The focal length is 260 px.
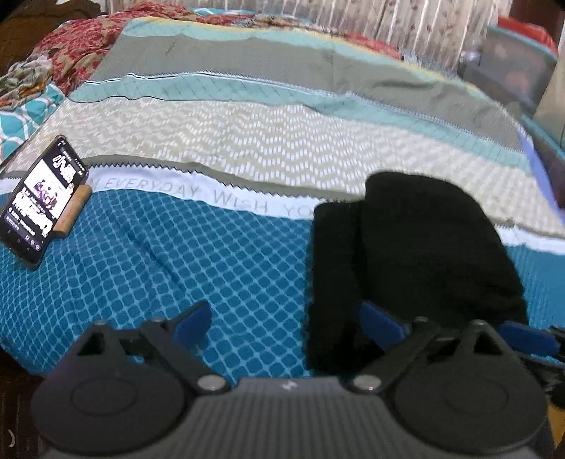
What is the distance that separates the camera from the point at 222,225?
26.5 cm

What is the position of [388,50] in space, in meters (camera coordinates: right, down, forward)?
(0.365, -0.690, 0.724)

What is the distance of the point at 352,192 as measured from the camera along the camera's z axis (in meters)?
0.33

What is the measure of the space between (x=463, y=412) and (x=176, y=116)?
512mm

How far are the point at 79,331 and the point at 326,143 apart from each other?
1.368 ft

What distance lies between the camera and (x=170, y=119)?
0.40 m

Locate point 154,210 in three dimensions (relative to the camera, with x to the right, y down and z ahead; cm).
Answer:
(-14.5, -3.1, 25.6)

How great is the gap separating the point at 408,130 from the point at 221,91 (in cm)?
42.5

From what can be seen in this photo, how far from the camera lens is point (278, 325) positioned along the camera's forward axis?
7.96 inches

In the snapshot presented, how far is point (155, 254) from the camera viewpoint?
22.4 centimetres

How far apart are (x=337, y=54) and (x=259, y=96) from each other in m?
0.33

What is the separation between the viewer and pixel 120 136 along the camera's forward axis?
350mm

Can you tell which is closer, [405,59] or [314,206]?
[314,206]

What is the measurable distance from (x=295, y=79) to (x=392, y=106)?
0.24m

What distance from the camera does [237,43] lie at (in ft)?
1.88

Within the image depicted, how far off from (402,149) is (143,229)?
445 millimetres

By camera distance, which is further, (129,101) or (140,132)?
(129,101)

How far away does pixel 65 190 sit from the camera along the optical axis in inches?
9.25

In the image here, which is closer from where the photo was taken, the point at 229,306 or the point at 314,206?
the point at 229,306

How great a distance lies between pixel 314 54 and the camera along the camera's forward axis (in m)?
0.59

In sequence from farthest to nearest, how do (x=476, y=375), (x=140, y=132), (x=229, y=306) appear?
(x=140, y=132) → (x=229, y=306) → (x=476, y=375)

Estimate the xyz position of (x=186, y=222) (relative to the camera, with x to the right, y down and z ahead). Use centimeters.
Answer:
(-10.5, -1.7, 25.4)

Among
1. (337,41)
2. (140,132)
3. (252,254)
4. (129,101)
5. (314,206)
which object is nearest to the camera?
(252,254)
